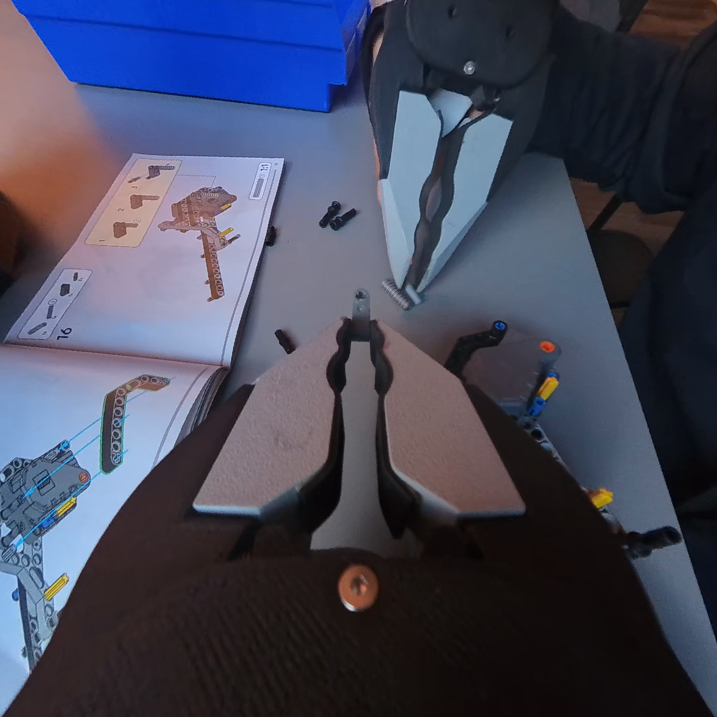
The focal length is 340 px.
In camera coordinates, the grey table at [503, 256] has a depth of 23.7 cm.
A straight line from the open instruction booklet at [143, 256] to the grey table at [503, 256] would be 24.7 cm long.
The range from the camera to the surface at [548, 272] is 23.1 cm.
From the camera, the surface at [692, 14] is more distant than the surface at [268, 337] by 242.4 cm.
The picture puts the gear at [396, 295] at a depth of 21.2 cm.
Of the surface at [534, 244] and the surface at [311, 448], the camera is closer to the surface at [311, 448].
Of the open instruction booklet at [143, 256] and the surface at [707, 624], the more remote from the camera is the open instruction booklet at [143, 256].
